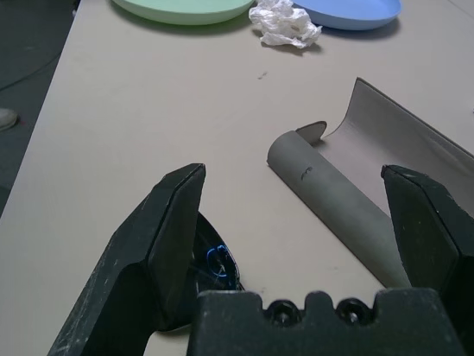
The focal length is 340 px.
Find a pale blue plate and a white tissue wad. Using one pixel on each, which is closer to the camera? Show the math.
Pale blue plate: at (345, 1), depth ≈ 50.2 cm
White tissue wad: at (284, 23), depth ≈ 37.1 cm
Depths: 37.1 < 50.2
Closer to the camera: white tissue wad
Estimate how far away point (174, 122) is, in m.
0.266
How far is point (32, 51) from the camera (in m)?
1.761
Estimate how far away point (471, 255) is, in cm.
7.4
